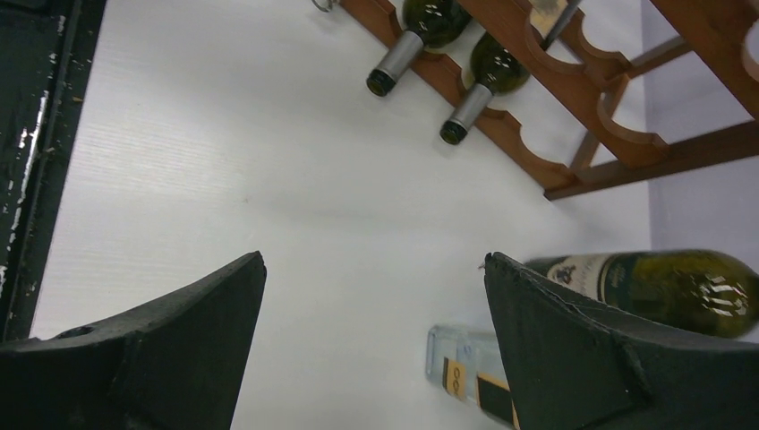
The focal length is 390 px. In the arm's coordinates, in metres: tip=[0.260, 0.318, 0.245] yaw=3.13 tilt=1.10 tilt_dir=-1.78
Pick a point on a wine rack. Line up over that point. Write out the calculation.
Wine rack: pixel (712, 24)
Going straight down, the gripper lands at: (283, 274)
Error right in the picture ≈ 0.234 m
Error up in the picture ≈ 0.159 m
Picture right, in the arm's axes = (cos(yaw), sin(yaw)) = (cos(3.13), sin(3.13)) = (-1.000, 0.012)
Picture up, in the arm's axes = (-sin(yaw), cos(yaw)) = (-0.012, -1.000)
Move = error right · picture right + error up · picture up = 0.234 · (-1.000, 0.012) + 0.159 · (-0.012, -1.000) = (-0.236, -0.156) m
Goal = tip + move = (0.260, 0.318) + (-0.236, -0.156) = (0.024, 0.162) m
Length of the move = √((-0.236)² + (-0.156)²) = 0.283 m
Lined up before moving (within 0.02 m)? 0.283 ≥ 0.02, so no
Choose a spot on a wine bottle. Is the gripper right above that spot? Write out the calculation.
Wine bottle: pixel (498, 72)
Going straight down, the gripper lands at: (283, 274)
Error right in the picture ≈ 0.214 m
Error up in the picture ≈ 0.222 m
Picture right, in the arm's axes = (cos(yaw), sin(yaw)) = (cos(3.13), sin(3.13)) = (-1.000, 0.012)
Picture up, in the arm's axes = (-sin(yaw), cos(yaw)) = (-0.012, -1.000)
Move = error right · picture right + error up · picture up = 0.214 · (-1.000, 0.012) + 0.222 · (-0.012, -1.000) = (-0.217, -0.219) m
Goal = tip + move = (0.260, 0.318) + (-0.217, -0.219) = (0.043, 0.099) m
Length of the move = √((-0.217)² + (-0.219)²) = 0.308 m
Lined up (within 0.02 m)? 0.308 ≥ 0.02, so no
